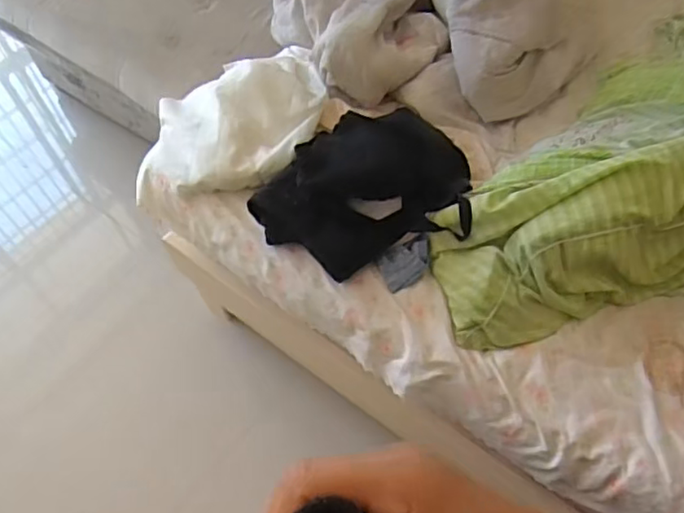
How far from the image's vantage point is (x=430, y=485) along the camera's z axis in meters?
0.222

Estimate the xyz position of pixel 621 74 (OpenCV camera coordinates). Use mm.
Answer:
(482, -314, 1094)

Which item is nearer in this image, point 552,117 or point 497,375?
point 497,375

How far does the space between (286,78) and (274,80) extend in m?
0.021

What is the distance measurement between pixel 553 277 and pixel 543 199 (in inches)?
4.17

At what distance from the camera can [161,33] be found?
4.935ft

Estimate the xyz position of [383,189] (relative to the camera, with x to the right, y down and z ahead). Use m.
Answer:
(0.060, -0.098, 0.926)

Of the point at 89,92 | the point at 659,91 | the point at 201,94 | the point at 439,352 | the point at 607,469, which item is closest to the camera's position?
the point at 607,469

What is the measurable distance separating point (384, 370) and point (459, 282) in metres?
0.167

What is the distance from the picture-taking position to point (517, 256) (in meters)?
0.861

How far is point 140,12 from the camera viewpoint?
60.66 inches

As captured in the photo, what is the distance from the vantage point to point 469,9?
1.092 metres

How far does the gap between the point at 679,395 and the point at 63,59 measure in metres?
1.533

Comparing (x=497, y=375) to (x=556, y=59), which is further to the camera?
(x=556, y=59)

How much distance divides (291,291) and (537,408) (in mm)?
390

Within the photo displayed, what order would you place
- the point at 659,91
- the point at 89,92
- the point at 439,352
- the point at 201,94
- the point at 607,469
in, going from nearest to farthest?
the point at 607,469 < the point at 439,352 < the point at 659,91 < the point at 201,94 < the point at 89,92

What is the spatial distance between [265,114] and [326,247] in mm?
286

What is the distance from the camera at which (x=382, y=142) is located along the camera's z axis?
97.1 centimetres

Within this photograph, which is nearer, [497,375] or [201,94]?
[497,375]

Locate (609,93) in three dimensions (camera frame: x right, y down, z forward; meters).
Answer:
(0.455, -0.278, 1.079)

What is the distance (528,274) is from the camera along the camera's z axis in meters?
0.854

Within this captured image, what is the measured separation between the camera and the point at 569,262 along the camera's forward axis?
86.0cm

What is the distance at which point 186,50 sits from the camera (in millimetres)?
1479
